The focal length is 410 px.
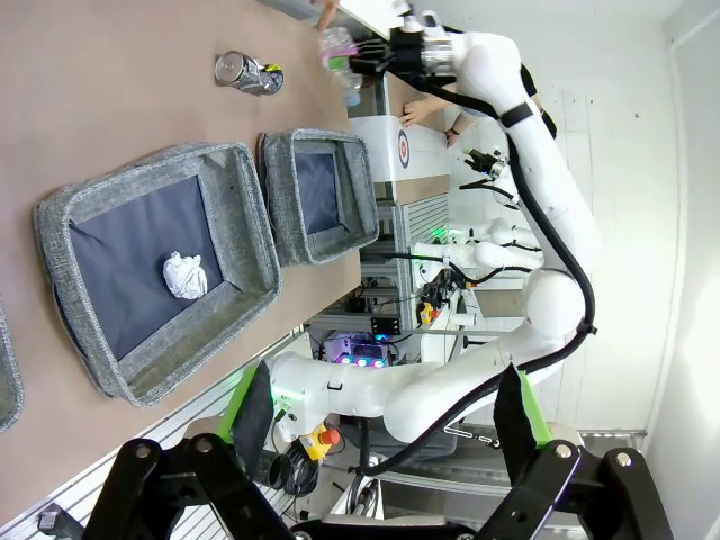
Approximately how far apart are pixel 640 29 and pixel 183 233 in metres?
2.646

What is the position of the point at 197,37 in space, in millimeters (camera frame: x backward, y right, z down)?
(-547, -257, -391)

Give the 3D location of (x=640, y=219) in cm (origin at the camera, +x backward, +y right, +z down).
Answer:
(-196.8, 166.2, -34.4)

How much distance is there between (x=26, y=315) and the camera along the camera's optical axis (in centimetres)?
32.2

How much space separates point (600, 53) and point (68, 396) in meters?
2.669

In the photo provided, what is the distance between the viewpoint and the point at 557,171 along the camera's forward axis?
21.28 inches

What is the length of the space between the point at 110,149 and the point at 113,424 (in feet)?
1.127

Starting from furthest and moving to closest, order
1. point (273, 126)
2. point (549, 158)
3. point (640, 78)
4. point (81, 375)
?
point (640, 78), point (273, 126), point (549, 158), point (81, 375)

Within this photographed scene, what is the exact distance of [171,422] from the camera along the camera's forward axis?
0.524 m

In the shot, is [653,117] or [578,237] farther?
[653,117]

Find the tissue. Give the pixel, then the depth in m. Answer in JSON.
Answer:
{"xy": [186, 273], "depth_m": 0.522}

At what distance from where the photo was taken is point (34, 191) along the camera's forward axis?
1.129ft

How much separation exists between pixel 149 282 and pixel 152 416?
0.595ft

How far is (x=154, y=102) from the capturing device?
489 mm

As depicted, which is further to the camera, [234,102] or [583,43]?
[583,43]

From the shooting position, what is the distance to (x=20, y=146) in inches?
12.71

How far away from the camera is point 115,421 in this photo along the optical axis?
41.9 cm

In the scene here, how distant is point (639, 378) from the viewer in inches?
85.58
